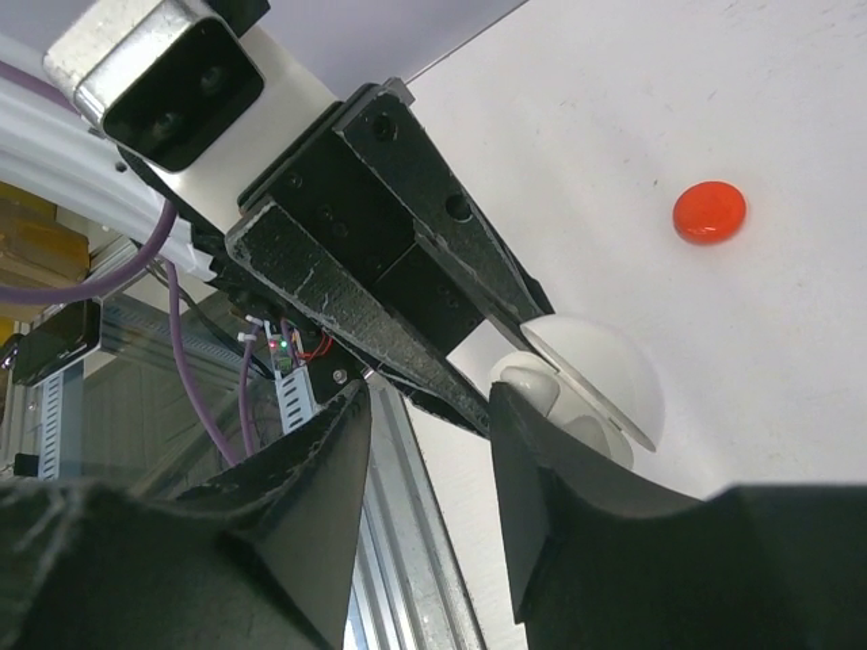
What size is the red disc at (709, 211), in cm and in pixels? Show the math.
Real size ≈ 4.7 cm
Edges: (709, 182), (709, 243)
Apparent size = 243 − 182 = 61 px
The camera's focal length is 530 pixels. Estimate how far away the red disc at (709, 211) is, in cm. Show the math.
Distance from the camera = focal length × real size / apparent size = 530 × 4.7 / 61 = 40.8 cm
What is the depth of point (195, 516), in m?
0.041
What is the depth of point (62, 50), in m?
0.125
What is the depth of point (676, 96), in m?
0.453
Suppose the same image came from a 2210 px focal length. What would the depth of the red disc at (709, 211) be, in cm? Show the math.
Distance from the camera = focal length × real size / apparent size = 2210 × 4.7 / 61 = 170.3 cm
